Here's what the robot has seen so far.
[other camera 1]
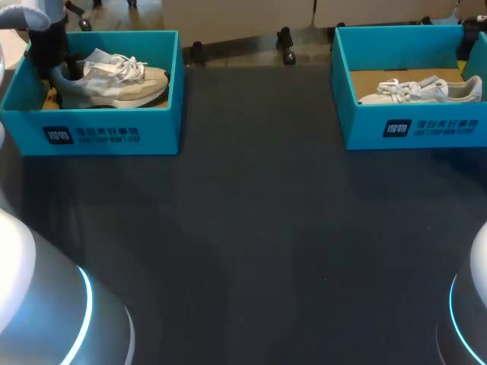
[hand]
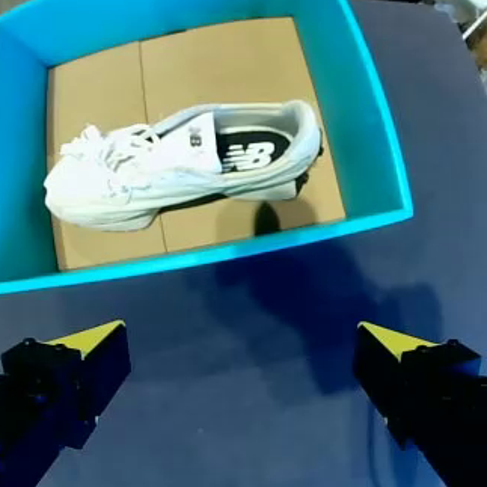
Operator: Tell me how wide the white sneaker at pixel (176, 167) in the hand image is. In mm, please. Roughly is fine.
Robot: about 82 millimeters
